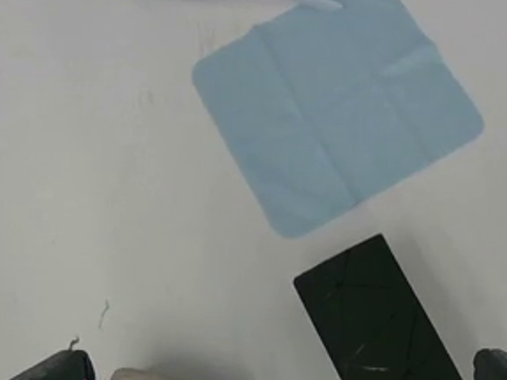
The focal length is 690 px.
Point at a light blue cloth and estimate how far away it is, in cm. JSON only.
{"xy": [330, 106], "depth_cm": 41.4}
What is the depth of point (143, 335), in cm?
39.8
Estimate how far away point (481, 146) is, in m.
0.395
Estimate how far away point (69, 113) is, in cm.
44.0
